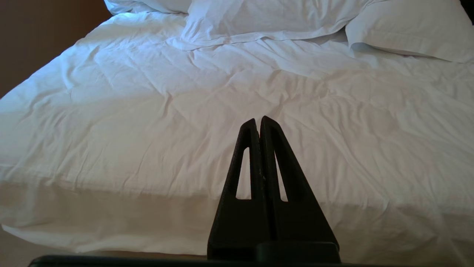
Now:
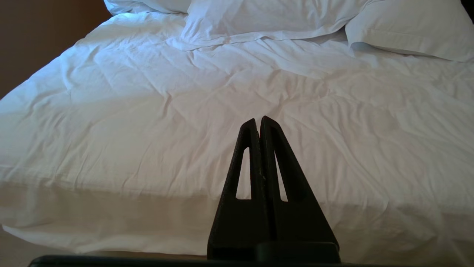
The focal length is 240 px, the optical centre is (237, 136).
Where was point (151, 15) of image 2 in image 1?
[151, 14]
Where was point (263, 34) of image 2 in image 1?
[263, 34]
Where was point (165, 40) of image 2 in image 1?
[165, 40]
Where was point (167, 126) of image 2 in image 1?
[168, 126]
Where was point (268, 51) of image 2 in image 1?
[269, 51]
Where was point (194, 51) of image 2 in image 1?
[195, 51]
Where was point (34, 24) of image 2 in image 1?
[34, 23]
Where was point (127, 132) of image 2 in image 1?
[127, 131]
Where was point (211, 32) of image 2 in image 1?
[211, 32]
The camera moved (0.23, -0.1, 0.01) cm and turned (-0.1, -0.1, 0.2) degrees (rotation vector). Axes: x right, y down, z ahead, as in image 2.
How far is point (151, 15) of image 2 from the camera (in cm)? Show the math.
In image 1: (151, 14)
Lens distortion: small
Without the rotation = (151, 14) rotated by (0.1, 0.1, -0.2) degrees = (151, 14)
Disparity in y = 14 - 15 = -1 px, too small to triangulate
Depth by eye ≈ 115.1 cm
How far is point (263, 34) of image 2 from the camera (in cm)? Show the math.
In image 1: (263, 34)
Lens distortion: small
Without the rotation = (263, 34) rotated by (0.1, 0.1, -0.2) degrees = (263, 33)
Disparity in y = 33 - 34 = -1 px, too small to triangulate
Depth by eye ≈ 92.4 cm
